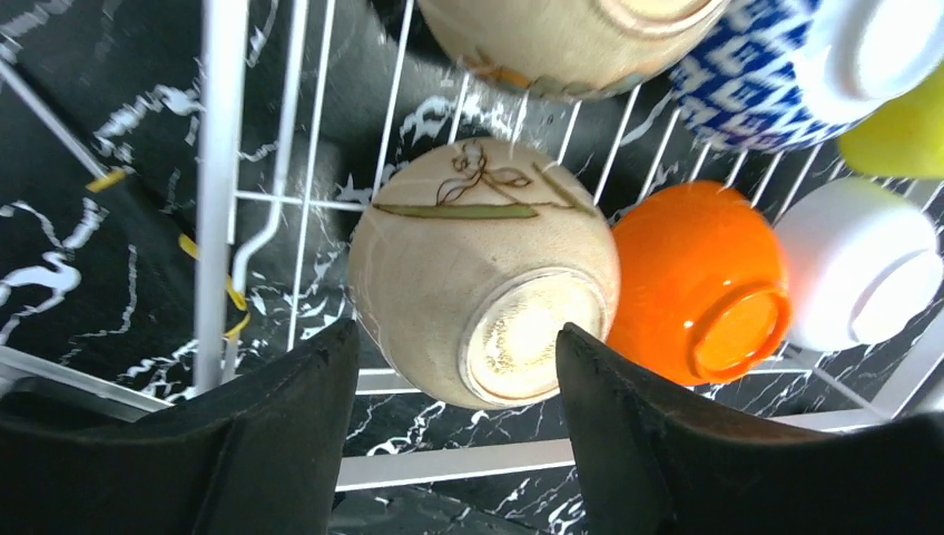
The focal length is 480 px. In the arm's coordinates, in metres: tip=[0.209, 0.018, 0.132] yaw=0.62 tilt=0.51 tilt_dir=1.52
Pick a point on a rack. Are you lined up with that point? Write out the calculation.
Rack: pixel (421, 467)
Going straight down, the gripper lands at: (452, 324)
Offset right in the picture ≈ -0.010 m
Offset up in the picture ≈ -0.076 m
Picture right, in the arm's axes = (cos(yaw), sin(yaw)) = (cos(0.62), sin(0.62)) = (0.814, 0.581)
Picture up, in the arm's axes = (-sin(yaw), cos(yaw)) = (-0.581, 0.814)
Move = offset right × picture right + offset up × picture up = -0.010 × (0.814, 0.581) + (-0.076) × (-0.581, 0.814) = (0.036, -0.068) m
Target = tip + move = (0.209, 0.018) + (0.036, -0.068) = (0.245, -0.050) m
Distance to move = √(0.036² + (-0.068)²) = 0.077 m
Lined up (within 0.02 m)? 0.077 ≥ 0.02, so no
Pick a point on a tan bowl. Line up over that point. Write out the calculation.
Tan bowl: pixel (483, 266)
Going straight down, the gripper lands at: (452, 324)
Offset right in the picture ≈ 0.012 m
Offset up in the picture ≈ 0.016 m
Picture right, in the arm's axes = (cos(yaw), sin(yaw)) = (cos(0.62), sin(0.62)) = (0.814, 0.581)
Picture up, in the arm's axes = (-sin(yaw), cos(yaw)) = (-0.581, 0.814)
Move = offset right × picture right + offset up × picture up = 0.012 × (0.814, 0.581) + 0.016 × (-0.581, 0.814) = (0.000, 0.020) m
Target = tip + move = (0.209, 0.018) + (0.000, 0.020) = (0.209, 0.038) m
Distance to move = √(0.000² + 0.020²) = 0.02000 m
Already lined up (within 0.02 m)? 0.02000 ≥ 0.02, so no
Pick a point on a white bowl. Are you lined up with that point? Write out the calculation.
White bowl: pixel (856, 236)
Going straight down, the gripper lands at: (452, 324)
Offset right in the picture ≈ 0.236 m
Offset up in the picture ≈ -0.016 m (as if seen from straight overhead; perspective puts the point's pixel above the landing spot)
Picture right, in the arm's axes = (cos(yaw), sin(yaw)) = (cos(0.62), sin(0.62)) = (0.814, 0.581)
Picture up, in the arm's axes = (-sin(yaw), cos(yaw)) = (-0.581, 0.814)
Move = offset right × picture right + offset up × picture up = 0.236 × (0.814, 0.581) + (-0.016) × (-0.581, 0.814) = (0.201, 0.124) m
Target = tip + move = (0.209, 0.018) + (0.201, 0.124) = (0.410, 0.142) m
Distance to move = √(0.201² + 0.124²) = 0.236 m
Lined up (within 0.02 m)? 0.236 ≥ 0.02, so no
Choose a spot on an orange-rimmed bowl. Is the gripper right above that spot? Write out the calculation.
Orange-rimmed bowl: pixel (702, 312)
Going straight down, the gripper lands at: (452, 324)
Offset right in the picture ≈ 0.124 m
Offset up in the picture ≈ -0.032 m (as if seen from straight overhead; perspective puts the point's pixel above the landing spot)
Picture right, in the arm's axes = (cos(yaw), sin(yaw)) = (cos(0.62), sin(0.62)) = (0.814, 0.581)
Picture up, in the arm's axes = (-sin(yaw), cos(yaw)) = (-0.581, 0.814)
Move = offset right × picture right + offset up × picture up = 0.124 × (0.814, 0.581) + (-0.032) × (-0.581, 0.814) = (0.120, 0.046) m
Target = tip + move = (0.209, 0.018) + (0.120, 0.046) = (0.329, 0.064) m
Distance to move = √(0.120² + 0.046²) = 0.129 m
Lined up (within 0.02 m)? 0.129 ≥ 0.02, so no
